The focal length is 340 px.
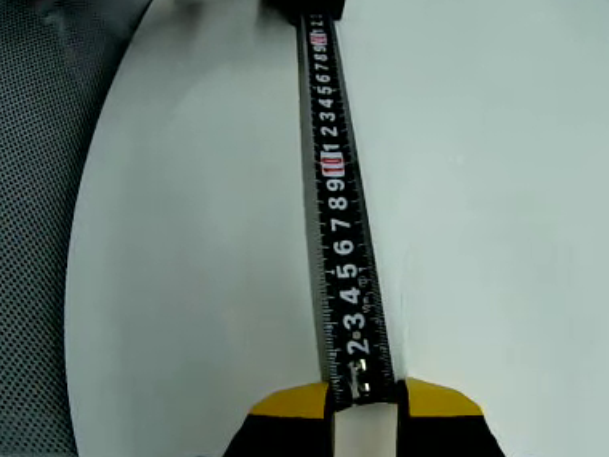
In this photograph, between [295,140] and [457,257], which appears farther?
[295,140]

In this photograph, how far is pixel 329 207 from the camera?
0.482 feet

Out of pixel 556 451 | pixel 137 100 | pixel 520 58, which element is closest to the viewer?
pixel 556 451

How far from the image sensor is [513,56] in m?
0.173

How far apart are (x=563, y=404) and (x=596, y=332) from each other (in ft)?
0.128

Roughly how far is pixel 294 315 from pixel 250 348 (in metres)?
0.024

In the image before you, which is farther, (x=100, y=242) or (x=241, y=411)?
(x=100, y=242)

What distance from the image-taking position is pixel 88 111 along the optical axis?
231mm

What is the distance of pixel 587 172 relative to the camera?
0.453ft

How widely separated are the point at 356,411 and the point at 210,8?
307 mm

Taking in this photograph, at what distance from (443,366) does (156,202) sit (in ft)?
0.531

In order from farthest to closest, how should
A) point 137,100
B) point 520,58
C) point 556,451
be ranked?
point 137,100 → point 520,58 → point 556,451

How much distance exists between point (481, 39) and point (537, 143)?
90 mm

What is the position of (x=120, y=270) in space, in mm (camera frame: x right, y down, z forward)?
(-100, 23, 163)

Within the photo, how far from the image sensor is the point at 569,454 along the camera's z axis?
3.70 inches

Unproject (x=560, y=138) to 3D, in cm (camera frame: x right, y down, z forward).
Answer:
(14.3, -5.1, 14.8)

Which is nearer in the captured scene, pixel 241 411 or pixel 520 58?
pixel 241 411

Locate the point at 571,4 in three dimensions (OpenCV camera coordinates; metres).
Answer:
(0.235, -0.210, 0.188)

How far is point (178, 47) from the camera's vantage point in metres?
0.226

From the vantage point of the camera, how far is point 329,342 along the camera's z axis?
116mm

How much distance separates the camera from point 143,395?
139mm

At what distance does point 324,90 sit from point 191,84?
0.095 meters

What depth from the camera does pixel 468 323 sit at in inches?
5.00
